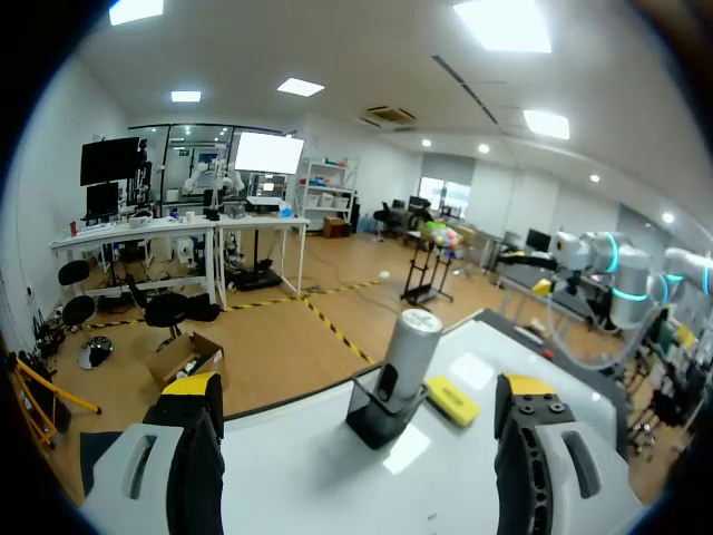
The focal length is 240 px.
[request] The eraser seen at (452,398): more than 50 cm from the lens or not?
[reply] No
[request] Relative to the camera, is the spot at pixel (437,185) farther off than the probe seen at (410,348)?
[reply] Yes
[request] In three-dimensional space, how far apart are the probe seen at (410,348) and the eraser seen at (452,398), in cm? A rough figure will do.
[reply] 21 cm
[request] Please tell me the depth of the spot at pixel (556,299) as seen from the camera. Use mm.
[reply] 1196 mm
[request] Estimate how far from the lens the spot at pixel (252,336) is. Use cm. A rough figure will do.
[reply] 154 cm
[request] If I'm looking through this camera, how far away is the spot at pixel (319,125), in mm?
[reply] 4050 mm
